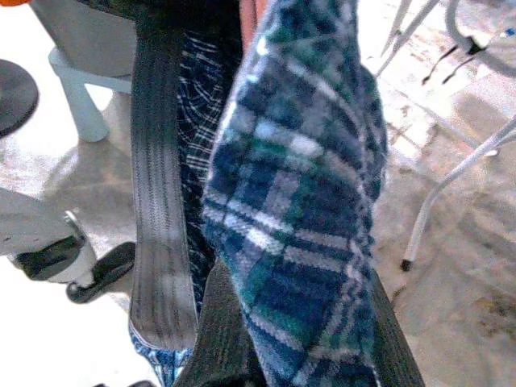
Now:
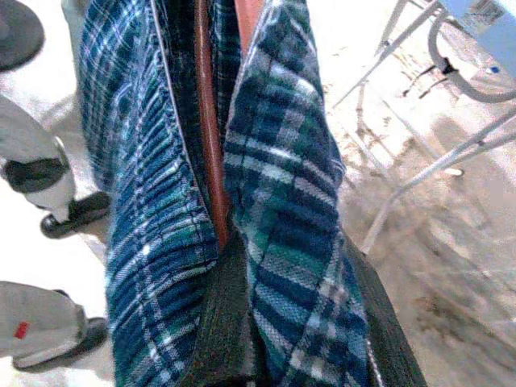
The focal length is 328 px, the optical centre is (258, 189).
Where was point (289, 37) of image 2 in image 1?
moved
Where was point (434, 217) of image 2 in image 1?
[476, 205]
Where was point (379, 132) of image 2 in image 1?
[399, 124]
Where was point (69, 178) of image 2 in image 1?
[87, 247]
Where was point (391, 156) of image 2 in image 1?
[417, 148]
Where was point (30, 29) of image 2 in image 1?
[24, 87]
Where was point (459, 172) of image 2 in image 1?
[495, 152]
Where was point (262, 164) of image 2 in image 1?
moved
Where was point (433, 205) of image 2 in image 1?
[472, 193]
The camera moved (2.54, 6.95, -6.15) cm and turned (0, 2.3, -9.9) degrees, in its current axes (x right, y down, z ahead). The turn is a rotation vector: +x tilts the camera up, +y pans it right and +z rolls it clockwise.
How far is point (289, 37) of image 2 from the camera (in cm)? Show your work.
Match in image 1: it moved, so can't triangulate
Depth ≈ 6.5 cm
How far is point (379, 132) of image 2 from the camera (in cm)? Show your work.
Match in image 1: (399, 124)
Lens distortion: small
With the camera's turn undone = (399, 124) rotated by (0, -2.3, 9.9) degrees = (393, 149)
Shift in y = 149 - 132 = 17 px
Pixels from centre = 149 - 189 = -40 px
Depth = (focal length · move down - pixels from centre · move ahead) / shift = (328 · 6.95 - (-40) · (-6.15)) / 17 = (2279.6 - 246) / 17 = 2033.6 / 17 = 119.6 cm
